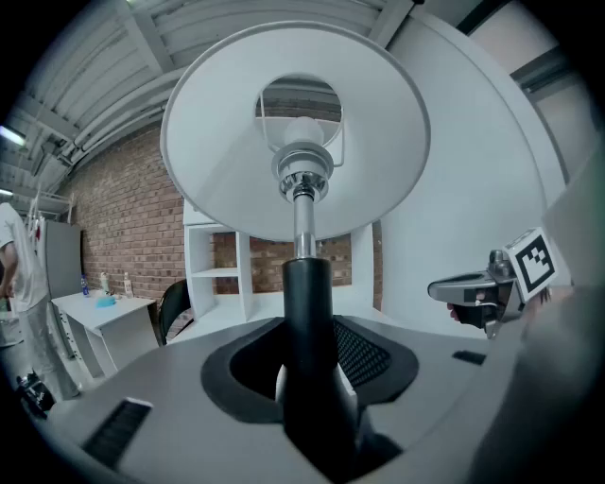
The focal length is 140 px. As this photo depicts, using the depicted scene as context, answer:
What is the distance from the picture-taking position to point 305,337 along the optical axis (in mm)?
86

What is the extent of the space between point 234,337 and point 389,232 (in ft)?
3.889

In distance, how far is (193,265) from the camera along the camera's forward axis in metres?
0.620

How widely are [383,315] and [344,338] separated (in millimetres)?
750

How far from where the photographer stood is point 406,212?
2.754 feet

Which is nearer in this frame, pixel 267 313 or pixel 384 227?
pixel 267 313

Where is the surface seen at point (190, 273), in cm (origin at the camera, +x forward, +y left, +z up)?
(59.4, 56.5, -14.9)

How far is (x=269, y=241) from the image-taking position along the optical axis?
95.4 centimetres

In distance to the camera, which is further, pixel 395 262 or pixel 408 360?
pixel 395 262

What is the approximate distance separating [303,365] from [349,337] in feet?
0.125

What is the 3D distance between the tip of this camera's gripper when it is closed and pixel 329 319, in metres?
0.018

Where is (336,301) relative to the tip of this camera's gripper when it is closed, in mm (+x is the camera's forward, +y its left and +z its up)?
(757, -196, -315)

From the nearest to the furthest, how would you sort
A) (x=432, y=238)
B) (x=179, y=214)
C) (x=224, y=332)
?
(x=224, y=332) → (x=432, y=238) → (x=179, y=214)

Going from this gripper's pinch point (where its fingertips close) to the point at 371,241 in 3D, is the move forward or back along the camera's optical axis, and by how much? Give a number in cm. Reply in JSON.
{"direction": "forward", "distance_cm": 64.0}

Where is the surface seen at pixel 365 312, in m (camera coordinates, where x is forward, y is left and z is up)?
(0.702, -0.334, -0.376)

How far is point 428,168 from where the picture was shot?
2.032 feet

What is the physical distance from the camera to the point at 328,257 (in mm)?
1016

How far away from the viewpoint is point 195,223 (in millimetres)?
595

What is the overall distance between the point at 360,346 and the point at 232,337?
7.4 cm

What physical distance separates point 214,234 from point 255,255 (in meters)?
0.332

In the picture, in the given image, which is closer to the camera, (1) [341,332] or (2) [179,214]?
(1) [341,332]

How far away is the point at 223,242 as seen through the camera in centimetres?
90.6

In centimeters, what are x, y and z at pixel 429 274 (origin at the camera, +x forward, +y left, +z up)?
(67.7, -74.3, -18.4)

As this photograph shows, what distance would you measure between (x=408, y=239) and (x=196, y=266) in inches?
50.95

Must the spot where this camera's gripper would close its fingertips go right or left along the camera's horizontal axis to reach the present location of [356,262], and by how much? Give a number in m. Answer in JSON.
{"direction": "right", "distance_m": 0.339}

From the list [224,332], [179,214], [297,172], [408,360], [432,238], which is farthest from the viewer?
[179,214]

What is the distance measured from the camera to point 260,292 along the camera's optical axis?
0.938 m
